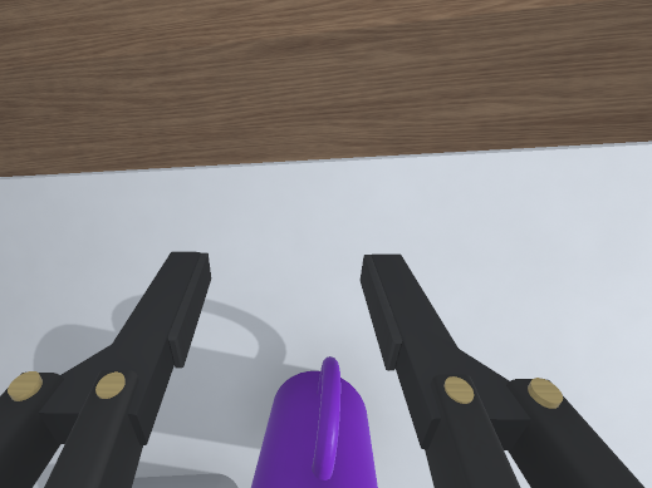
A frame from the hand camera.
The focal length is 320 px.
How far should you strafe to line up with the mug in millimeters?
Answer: Right: 6 millimeters.
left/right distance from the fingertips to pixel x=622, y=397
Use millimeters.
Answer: Right: 217 millimeters.
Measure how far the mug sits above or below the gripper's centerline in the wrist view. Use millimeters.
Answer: Down: 134 millimeters.
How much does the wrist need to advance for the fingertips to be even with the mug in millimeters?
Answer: About 16 millimeters.
